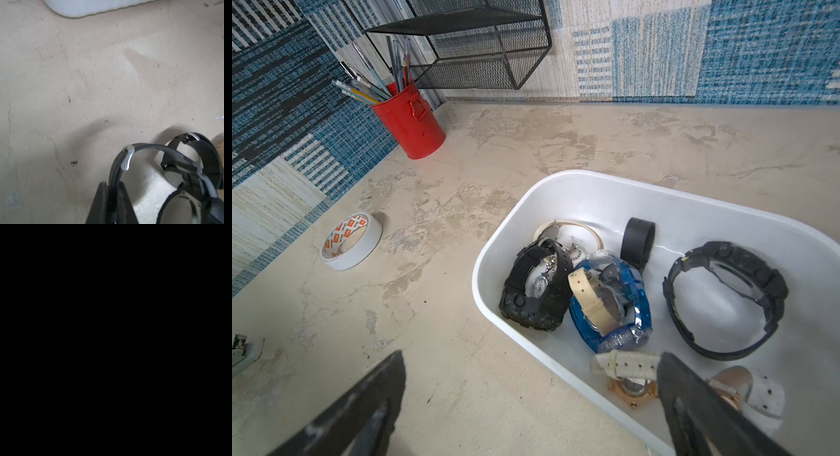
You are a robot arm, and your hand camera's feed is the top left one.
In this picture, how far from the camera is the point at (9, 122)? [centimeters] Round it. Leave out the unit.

14

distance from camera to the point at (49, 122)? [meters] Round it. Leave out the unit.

0.15

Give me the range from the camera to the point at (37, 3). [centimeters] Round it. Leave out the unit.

18

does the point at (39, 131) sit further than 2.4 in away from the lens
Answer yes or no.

Yes

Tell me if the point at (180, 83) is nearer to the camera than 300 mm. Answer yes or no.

Yes

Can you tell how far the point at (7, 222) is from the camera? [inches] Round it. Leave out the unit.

5

